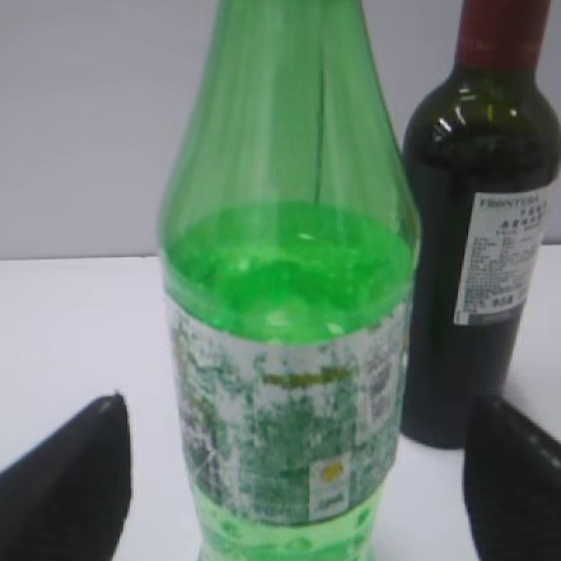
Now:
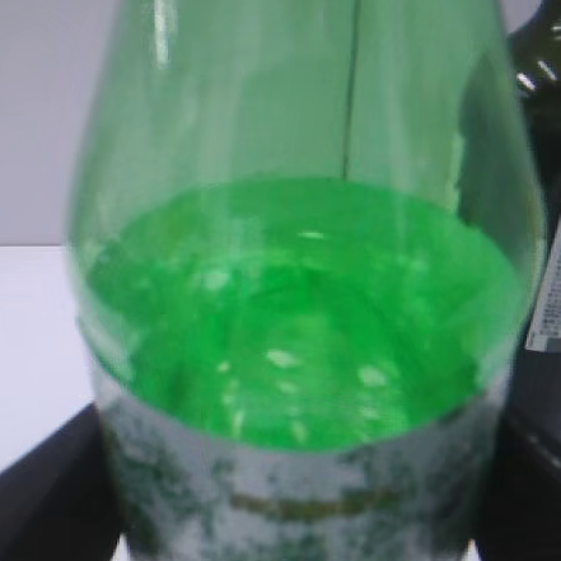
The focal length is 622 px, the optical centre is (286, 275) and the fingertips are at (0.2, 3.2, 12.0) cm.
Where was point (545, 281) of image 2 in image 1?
[463, 271]
